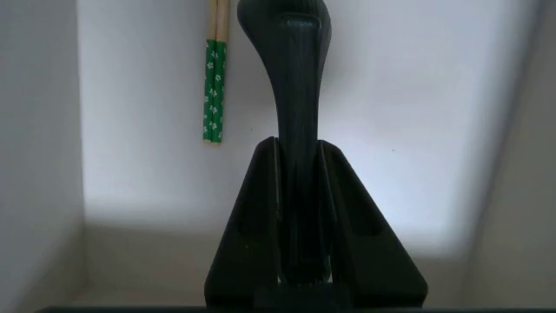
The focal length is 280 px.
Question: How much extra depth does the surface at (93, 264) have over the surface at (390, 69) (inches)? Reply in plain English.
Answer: 2.1in, approximately.

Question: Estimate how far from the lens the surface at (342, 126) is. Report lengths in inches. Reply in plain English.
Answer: It's 8.4in away.

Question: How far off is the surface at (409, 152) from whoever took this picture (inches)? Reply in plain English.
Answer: The surface at (409, 152) sits about 8.5in away.

